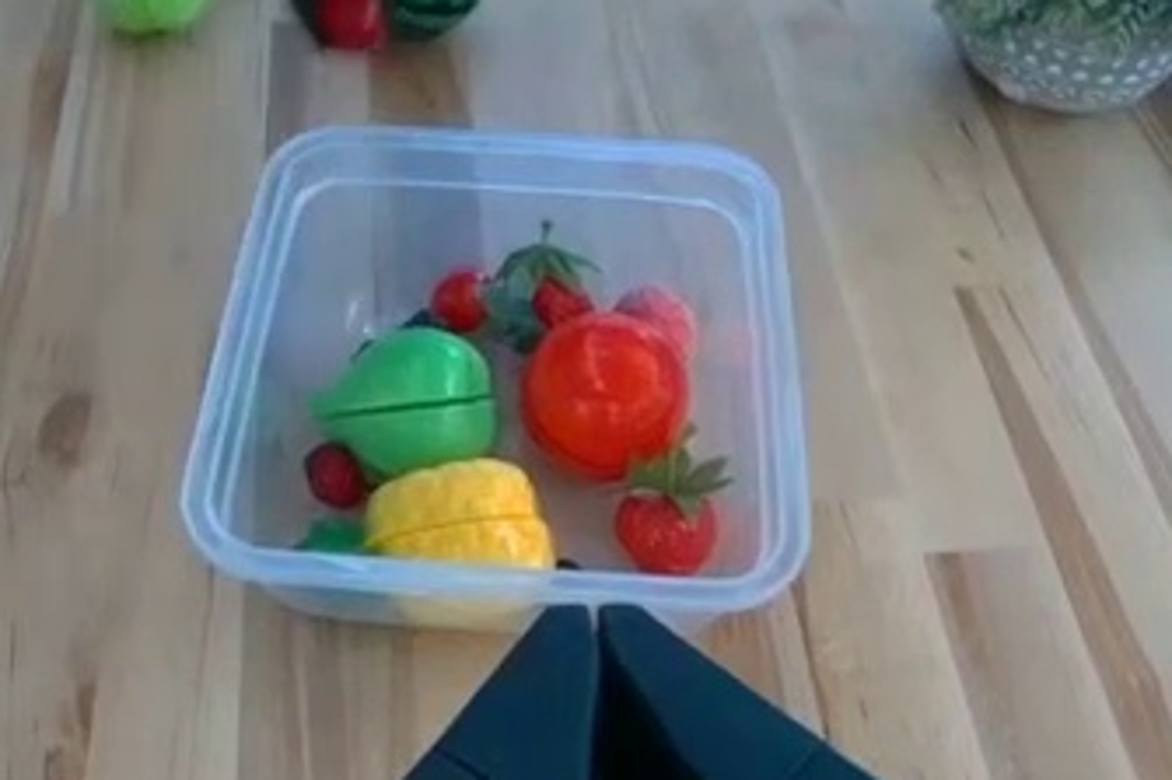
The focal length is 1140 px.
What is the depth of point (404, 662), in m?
0.35
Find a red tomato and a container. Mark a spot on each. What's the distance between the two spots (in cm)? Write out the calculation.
Red tomato: at (603, 379), depth ≈ 36.1 cm
Container: at (393, 204), depth ≈ 39.9 cm
Difference across the image ≈ 9.5 cm
Depth difference = 39.9 − 36.1 = 3.8 cm
Distance = √(difference across the image² + depth difference²) = √(9.5² + 3.8²) = 10.2 cm
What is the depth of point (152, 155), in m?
0.47
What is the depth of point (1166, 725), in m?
0.34
